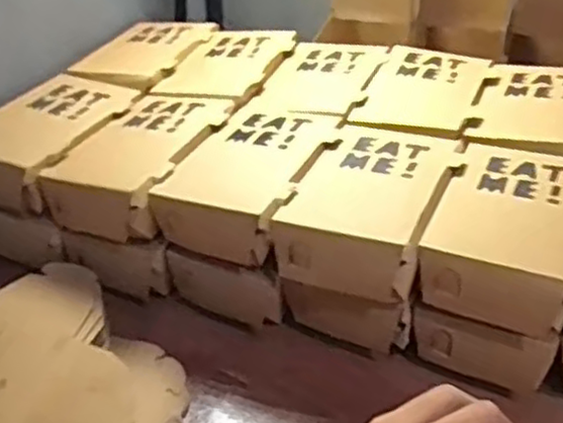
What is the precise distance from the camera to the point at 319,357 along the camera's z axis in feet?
1.784

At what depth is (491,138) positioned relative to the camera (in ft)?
1.807

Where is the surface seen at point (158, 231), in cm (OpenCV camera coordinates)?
(-8.9, 1.4, 52.9)

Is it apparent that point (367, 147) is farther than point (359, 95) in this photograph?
No

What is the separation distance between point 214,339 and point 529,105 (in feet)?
1.026

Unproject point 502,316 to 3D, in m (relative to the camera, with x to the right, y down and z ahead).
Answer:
(0.132, 0.063, 0.437)

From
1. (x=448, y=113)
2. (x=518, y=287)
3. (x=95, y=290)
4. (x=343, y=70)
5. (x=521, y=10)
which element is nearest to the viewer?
(x=518, y=287)

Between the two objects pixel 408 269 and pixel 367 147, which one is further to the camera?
pixel 367 147

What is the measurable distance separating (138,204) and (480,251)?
0.230 meters

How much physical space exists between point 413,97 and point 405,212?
0.558 ft

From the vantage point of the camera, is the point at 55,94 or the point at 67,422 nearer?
the point at 67,422

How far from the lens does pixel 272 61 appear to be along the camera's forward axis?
0.675m

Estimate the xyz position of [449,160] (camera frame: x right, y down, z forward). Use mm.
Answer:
(119, -36, 520)

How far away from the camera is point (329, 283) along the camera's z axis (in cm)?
46.8

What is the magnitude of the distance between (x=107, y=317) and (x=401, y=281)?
21.8 centimetres

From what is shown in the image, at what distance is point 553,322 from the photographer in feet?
1.392

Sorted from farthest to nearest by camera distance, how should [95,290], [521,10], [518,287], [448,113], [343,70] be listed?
[521,10], [343,70], [448,113], [95,290], [518,287]

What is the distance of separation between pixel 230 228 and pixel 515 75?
1.014 ft

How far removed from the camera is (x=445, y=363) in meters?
0.478

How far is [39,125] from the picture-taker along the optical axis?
600 mm

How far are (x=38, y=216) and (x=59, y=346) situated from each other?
0.118 m

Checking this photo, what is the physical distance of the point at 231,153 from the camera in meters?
0.539

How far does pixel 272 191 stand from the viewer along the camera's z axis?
1.607ft
